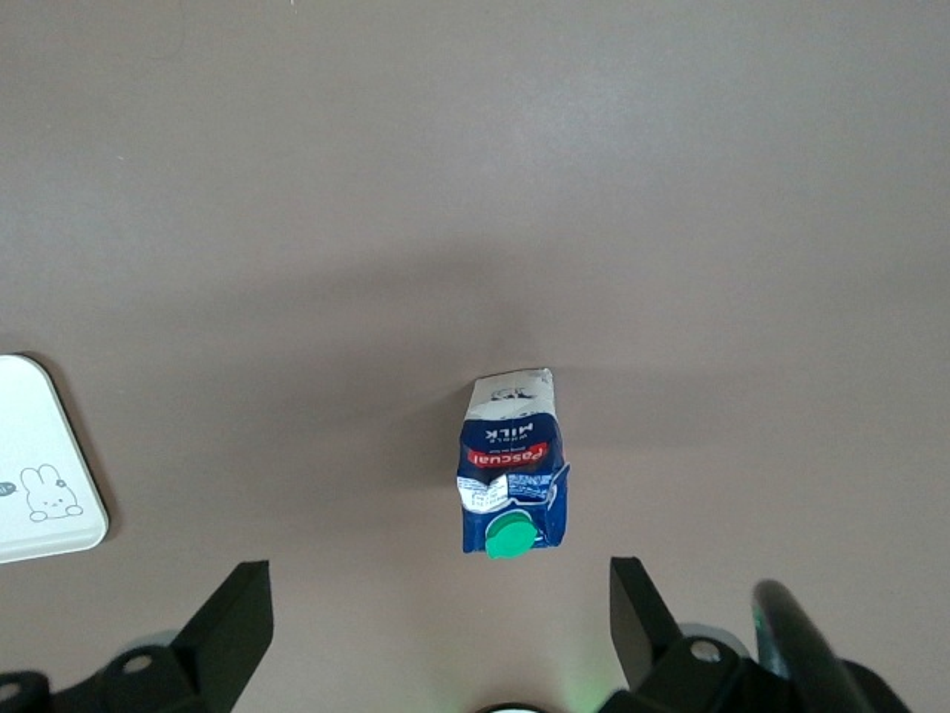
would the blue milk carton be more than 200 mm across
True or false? false
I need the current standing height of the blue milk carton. 202 mm
